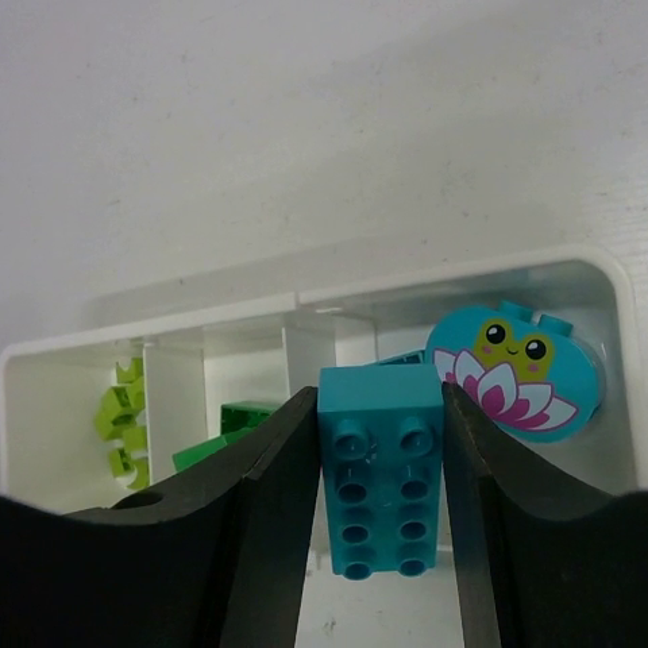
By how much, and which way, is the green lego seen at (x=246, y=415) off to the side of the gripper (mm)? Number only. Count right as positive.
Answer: -66
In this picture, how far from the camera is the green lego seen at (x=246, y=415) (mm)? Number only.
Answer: 247
